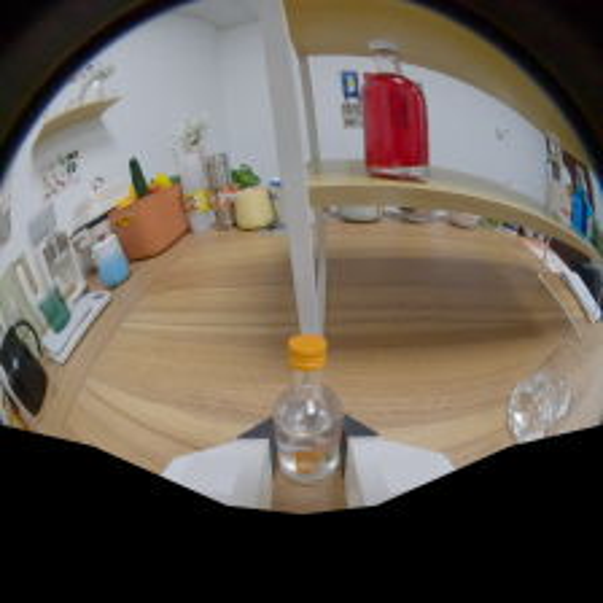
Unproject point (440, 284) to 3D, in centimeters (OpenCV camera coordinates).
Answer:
(19.7, -2.7, 29.3)

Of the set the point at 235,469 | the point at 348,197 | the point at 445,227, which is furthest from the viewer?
the point at 445,227

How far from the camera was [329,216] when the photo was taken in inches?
20.63

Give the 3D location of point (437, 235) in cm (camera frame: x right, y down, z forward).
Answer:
(29.2, -14.6, 43.1)

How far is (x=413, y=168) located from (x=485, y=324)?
0.229 metres

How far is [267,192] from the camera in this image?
481 mm

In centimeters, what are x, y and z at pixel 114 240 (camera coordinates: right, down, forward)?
(-40.3, -13.4, 37.0)

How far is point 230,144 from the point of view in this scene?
5.069ft

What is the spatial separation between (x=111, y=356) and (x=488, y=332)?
48.3 centimetres

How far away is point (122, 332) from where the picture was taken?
0.275m

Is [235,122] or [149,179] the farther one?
[235,122]

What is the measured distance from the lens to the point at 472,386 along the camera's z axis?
0.542 feet

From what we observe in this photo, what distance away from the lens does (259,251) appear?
16.57 inches

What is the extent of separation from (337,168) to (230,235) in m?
0.406

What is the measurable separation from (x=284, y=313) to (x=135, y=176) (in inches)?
17.70

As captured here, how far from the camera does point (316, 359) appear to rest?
0.301ft

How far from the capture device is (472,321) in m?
0.228

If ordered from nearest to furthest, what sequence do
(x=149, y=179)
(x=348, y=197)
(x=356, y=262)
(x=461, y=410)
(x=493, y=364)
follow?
(x=348, y=197) → (x=461, y=410) → (x=493, y=364) → (x=356, y=262) → (x=149, y=179)

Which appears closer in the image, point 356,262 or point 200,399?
point 200,399

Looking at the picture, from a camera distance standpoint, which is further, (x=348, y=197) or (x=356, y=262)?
(x=356, y=262)

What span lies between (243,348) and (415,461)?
20.3cm

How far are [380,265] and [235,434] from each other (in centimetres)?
30.1

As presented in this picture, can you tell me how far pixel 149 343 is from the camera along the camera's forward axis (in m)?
0.254
